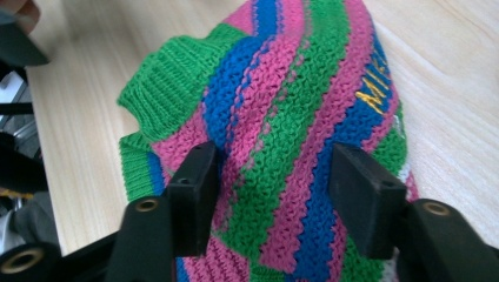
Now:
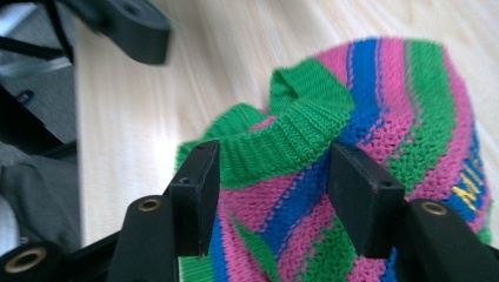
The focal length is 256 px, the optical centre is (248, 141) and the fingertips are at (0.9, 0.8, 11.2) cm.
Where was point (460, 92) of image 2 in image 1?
[357, 8]
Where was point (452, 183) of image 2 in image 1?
[355, 89]
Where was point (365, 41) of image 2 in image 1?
out of view
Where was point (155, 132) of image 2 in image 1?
[105, 137]
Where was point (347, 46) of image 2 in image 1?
[252, 1]
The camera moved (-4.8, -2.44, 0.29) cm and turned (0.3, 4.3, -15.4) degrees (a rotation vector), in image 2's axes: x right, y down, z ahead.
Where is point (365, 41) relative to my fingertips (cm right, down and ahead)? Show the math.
Match in image 1: out of view, so can't triangulate
Depth ≈ 14.3 cm
Right of the camera = (x - centre x) * depth / focal length = (365 - 248) * 14.3 / 256 = 6.5 cm
Down from the camera = (y - centre y) * depth / focal length = (41 - 141) * 14.3 / 256 = -5.6 cm
From the fingertips = (right, down, depth) - fingertips = (6.5, -5.6, 14.3) - (0.9, 0.8, 11.2) = (5.6, -6.4, 3.1) cm
Between the fingers? no
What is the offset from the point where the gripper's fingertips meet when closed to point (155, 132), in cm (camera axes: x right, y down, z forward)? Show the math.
Match in image 1: (105, 137)
Lens distortion: small
Corrected for the turn = (105, 137) rotated by (-0.3, -4.3, 15.4) degrees = (85, 96)
Parallax in x = 85 - 155 = -70 px
Pixels from centre = 85 - 248 = -163 px
Depth = (focal length * move right - pixels from centre * move ahead) / parallax = (256 * (-4.8) - (-163) * 0.29) / (-70) = (-1228.8 - (-47.27)) / (-70) = -1181.53 / (-70) = 16.9 cm
Right of the camera = (x - centre x) * depth / focal length = (155 - 248) * 16.9 / 256 = -6.1 cm
Down from the camera = (y - centre y) * depth / focal length = (132 - 141) * 16.9 / 256 = -0.6 cm
From the fingertips = (right, down, depth) - fingertips = (-6.1, -0.6, 16.9) - (0.9, 0.8, 11.2) = (-7.0, -1.4, 5.7) cm
Between the fingers? no
